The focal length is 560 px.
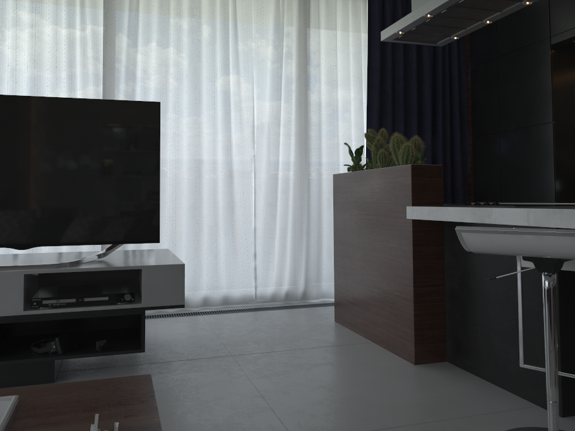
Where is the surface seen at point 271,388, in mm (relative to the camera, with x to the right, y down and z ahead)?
(-66, 728, 2423)

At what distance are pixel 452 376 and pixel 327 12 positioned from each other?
9.99 ft

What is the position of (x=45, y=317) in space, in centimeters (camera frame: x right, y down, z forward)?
(-104, 44, 245)

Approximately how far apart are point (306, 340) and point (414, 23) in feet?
6.26

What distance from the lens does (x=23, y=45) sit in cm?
384

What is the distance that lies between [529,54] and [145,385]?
3.71 meters

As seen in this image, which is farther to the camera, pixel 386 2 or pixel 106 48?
pixel 386 2

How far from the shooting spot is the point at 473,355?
257 centimetres

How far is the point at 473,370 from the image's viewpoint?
2.57m

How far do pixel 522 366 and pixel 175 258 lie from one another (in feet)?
5.48

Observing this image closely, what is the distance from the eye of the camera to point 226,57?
4139mm

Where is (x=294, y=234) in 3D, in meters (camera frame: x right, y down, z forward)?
(0.05, 0.15, 4.40)

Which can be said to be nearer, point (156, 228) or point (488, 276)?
point (488, 276)

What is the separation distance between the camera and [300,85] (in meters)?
4.36

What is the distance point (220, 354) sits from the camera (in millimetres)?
2957

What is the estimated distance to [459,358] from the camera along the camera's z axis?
8.77ft

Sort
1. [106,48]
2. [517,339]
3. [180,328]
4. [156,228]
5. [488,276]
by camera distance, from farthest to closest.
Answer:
[106,48], [180,328], [156,228], [488,276], [517,339]

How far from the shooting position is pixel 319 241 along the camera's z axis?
4429 millimetres

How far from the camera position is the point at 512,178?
424cm

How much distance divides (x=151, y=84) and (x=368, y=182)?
189 centimetres

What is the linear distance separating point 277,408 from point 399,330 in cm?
92

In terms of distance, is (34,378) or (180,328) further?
(180,328)

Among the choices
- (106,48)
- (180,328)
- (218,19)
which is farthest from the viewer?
(218,19)
